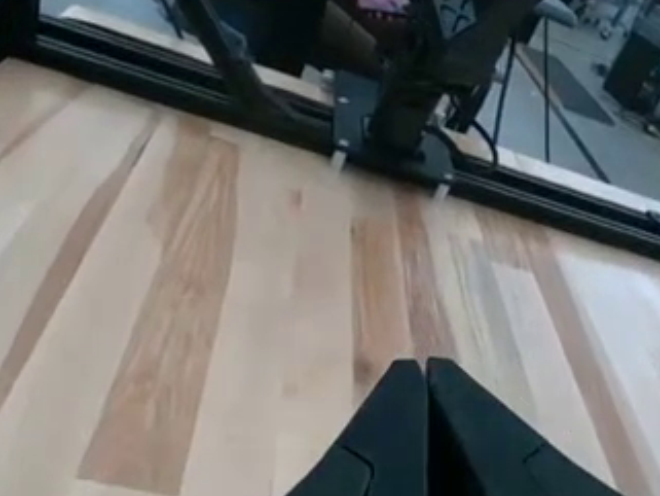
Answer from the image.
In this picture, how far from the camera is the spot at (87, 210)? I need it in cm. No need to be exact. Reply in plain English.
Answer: Roughly 47cm.
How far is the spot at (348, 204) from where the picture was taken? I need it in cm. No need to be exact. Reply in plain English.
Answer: Roughly 60cm from the viewpoint.
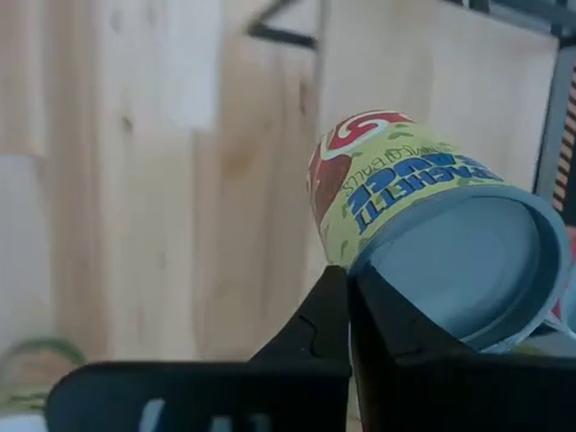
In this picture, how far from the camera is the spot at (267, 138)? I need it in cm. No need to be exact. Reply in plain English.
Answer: Roughly 37cm.
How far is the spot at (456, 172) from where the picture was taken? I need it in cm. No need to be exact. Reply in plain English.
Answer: Roughly 10cm from the viewpoint.
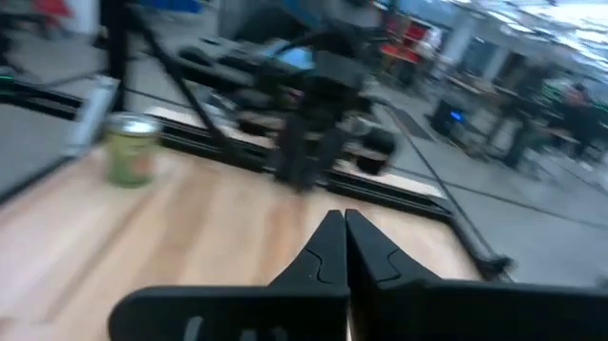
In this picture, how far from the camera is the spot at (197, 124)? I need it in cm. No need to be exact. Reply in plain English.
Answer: Roughly 73cm.
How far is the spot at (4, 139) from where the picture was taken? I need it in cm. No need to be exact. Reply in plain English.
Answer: Roughly 175cm from the viewpoint.
